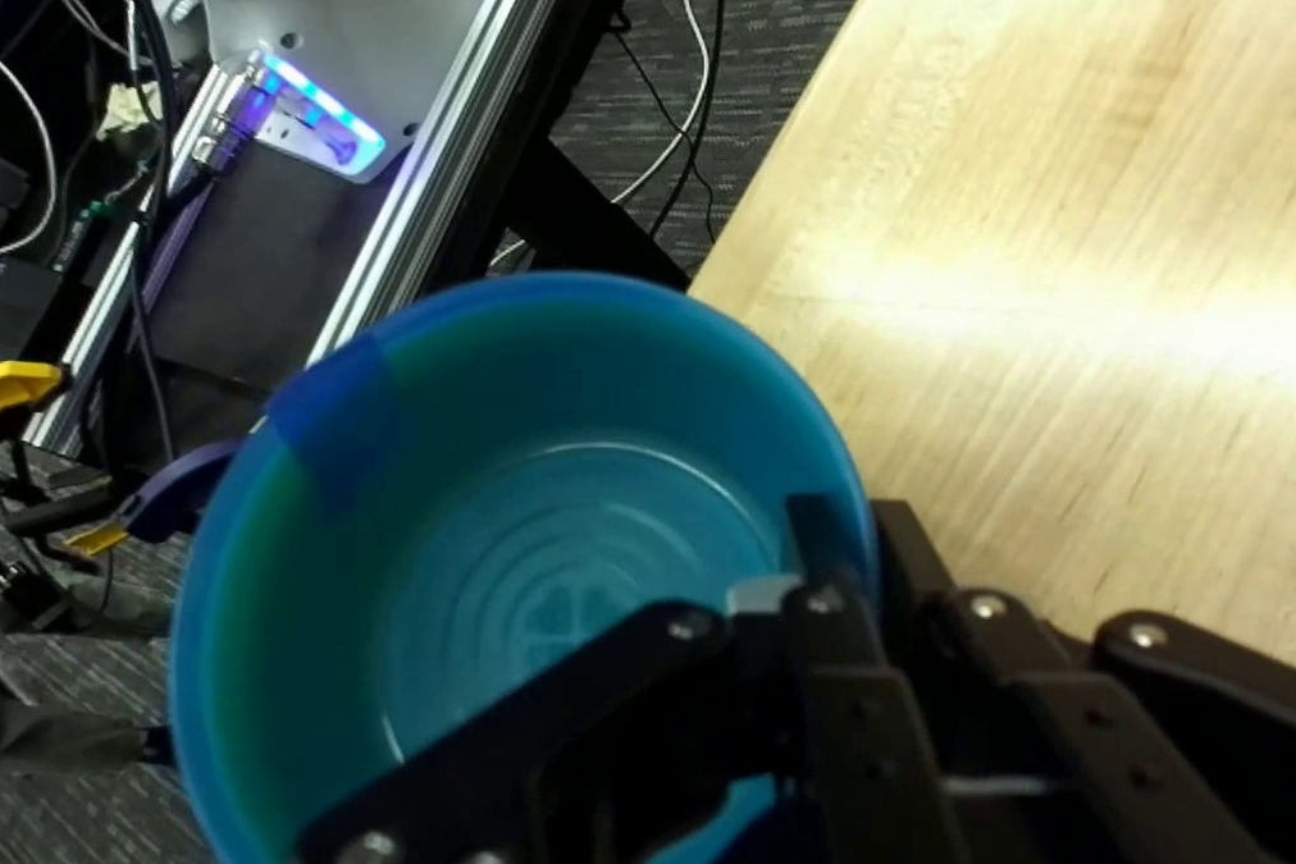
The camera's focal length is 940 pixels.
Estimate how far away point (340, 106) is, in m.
0.517
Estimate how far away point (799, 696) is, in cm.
10.0
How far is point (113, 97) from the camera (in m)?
0.803
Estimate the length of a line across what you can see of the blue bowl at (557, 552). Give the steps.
Actual size ≈ 12.3 cm
Edge pixels: (172, 709), (786, 364)
Size in the image = √((786 − 172)² + (709 − 364)²) = 704 px
